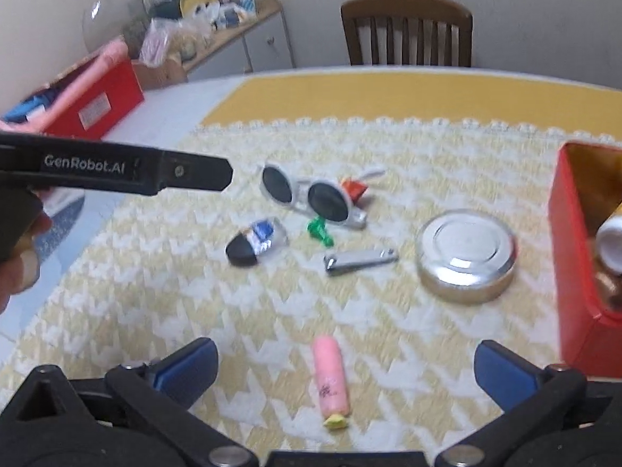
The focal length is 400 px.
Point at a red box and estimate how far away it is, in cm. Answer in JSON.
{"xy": [608, 334], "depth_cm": 18.0}
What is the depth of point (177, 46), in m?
0.74
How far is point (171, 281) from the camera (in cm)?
32.6
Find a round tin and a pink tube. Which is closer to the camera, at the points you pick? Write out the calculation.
Round tin: pixel (467, 253), depth ≈ 27.1 cm
Pink tube: pixel (330, 383), depth ≈ 22.7 cm
Compare the depths: 22.7 < 27.1
Answer: pink tube
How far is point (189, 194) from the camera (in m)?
0.42
